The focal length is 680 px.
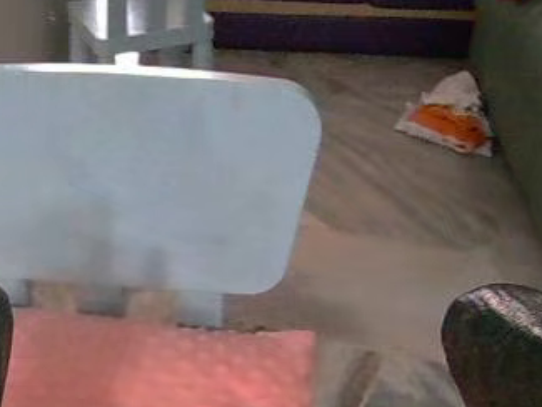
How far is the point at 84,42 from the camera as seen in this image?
1.693 meters

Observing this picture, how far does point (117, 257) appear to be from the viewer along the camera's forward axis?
60.5 centimetres

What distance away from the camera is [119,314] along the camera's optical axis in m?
0.639

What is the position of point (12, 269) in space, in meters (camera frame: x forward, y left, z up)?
(0.609, 0.241, -0.061)

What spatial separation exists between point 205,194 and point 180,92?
3.48 inches

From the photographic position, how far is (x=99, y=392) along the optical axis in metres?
0.508

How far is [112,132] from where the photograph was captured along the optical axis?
0.559 m

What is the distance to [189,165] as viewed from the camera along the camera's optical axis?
57.1 centimetres

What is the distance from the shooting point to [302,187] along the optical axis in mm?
579

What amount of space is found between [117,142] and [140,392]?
206 millimetres

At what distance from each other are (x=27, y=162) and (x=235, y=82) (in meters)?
0.191

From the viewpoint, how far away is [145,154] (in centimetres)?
56.7

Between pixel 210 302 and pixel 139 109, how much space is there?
0.190 m

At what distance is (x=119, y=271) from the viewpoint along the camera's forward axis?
610mm

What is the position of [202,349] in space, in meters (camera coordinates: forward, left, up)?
(0.565, 0.058, -0.123)

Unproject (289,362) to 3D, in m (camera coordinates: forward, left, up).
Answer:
(0.574, -0.015, -0.135)
